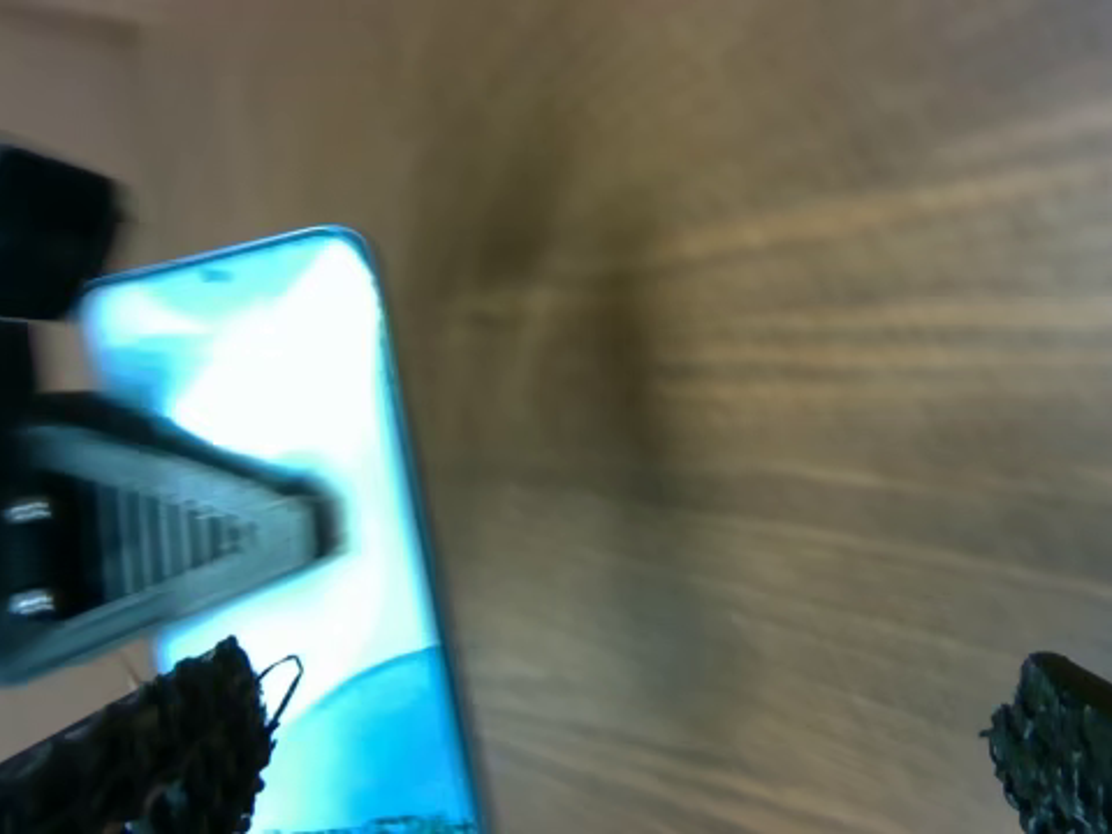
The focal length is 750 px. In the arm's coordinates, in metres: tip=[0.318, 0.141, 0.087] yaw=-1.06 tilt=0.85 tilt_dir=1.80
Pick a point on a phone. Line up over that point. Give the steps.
Phone: pixel (237, 337)
Going straight down, the gripper lands at: (994, 508)
Error right in the image ≈ -0.130 m
Error up in the image ≈ 0.034 m
Image right, in the arm's axes = (cos(yaw), sin(yaw)) = (cos(-1.06), sin(-1.06)) = (0.489, -0.872)
Image up, in the arm's axes = (-sin(yaw), cos(yaw)) = (0.872, 0.489)
Move = error right × image right + error up × image up = -0.130 × (0.489, -0.872) + 0.034 × (0.872, 0.489) = (-0.034, 0.130) m
Target = tip + move = (0.318, 0.141) + (-0.034, 0.130) = (0.284, 0.271) m
Distance to move = √((-0.034)² + 0.130²) = 0.134 m
Lined up to begin with (within 0.02 m)? 0.134 ≥ 0.02, so no
